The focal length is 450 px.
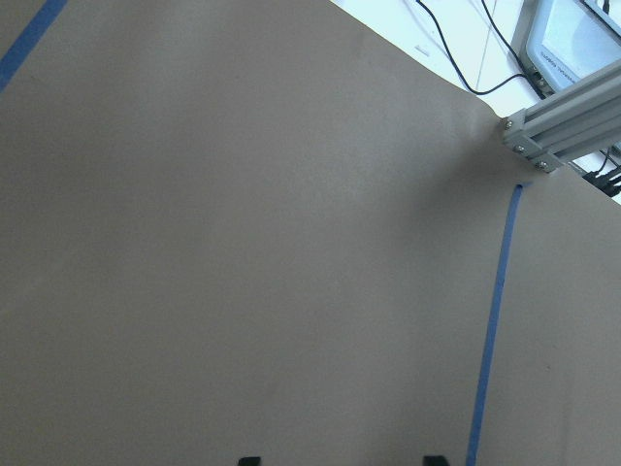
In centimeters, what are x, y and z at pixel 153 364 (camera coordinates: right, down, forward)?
(-9.3, 7.6, 26.6)

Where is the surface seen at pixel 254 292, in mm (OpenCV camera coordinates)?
(-38, 38, 302)

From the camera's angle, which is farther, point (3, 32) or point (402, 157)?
point (402, 157)

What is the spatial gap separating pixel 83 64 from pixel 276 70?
5.29 inches

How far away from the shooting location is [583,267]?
0.459 metres

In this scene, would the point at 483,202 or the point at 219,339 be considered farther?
the point at 483,202

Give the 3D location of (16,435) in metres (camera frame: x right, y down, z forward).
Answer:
(-0.152, 0.103, 0.230)

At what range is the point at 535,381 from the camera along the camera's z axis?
394mm

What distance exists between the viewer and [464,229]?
39.8 centimetres

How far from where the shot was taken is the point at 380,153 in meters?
0.376

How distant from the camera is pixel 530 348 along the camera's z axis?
40.1cm

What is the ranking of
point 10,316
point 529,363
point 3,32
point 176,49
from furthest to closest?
point 529,363
point 176,49
point 3,32
point 10,316

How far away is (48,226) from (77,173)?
0.036 metres

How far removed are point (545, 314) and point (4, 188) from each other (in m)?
0.436

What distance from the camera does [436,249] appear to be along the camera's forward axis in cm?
37.9

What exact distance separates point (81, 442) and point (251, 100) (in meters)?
0.243

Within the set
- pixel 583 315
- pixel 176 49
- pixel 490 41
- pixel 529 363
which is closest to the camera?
pixel 176 49

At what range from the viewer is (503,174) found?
434 millimetres

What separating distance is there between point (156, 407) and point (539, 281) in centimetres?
35.1

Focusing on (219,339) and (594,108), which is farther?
(594,108)

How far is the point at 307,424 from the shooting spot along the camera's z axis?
0.974 ft

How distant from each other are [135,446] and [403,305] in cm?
20.7

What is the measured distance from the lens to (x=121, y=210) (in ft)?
0.910
